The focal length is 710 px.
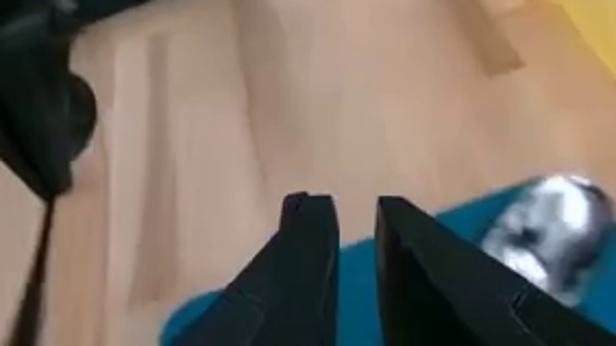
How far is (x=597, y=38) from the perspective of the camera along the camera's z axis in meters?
0.38

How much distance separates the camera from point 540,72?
0.41 meters

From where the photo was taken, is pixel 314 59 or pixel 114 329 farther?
pixel 314 59

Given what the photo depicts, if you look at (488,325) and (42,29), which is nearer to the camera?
(488,325)

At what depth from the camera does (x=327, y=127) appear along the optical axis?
1.409 feet

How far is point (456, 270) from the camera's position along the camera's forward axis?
0.265 ft

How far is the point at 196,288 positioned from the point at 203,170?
0.08 meters

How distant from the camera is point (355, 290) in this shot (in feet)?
1.01

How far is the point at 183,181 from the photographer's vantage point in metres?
0.43

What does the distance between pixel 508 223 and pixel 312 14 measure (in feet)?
0.89

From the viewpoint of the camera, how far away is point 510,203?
281 millimetres

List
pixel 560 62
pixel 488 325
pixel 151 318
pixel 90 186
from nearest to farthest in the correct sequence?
pixel 488 325, pixel 151 318, pixel 560 62, pixel 90 186

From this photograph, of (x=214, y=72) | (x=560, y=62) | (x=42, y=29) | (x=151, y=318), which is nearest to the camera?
(x=42, y=29)

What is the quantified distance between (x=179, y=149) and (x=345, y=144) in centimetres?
11.0

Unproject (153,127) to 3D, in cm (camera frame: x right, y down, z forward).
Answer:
(-10.4, -3.1, 47.4)

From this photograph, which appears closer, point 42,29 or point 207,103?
point 42,29

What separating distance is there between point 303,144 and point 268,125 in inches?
1.22

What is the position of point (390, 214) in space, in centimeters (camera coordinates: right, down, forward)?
(1.1, 0.6, 10.0)

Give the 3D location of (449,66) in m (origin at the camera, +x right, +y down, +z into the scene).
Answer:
(0.086, -0.066, 0.432)

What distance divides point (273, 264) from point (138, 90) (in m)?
0.44

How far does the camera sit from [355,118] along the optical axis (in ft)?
1.40

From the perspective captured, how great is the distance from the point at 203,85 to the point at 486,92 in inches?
7.54

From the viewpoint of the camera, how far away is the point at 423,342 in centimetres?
8.3
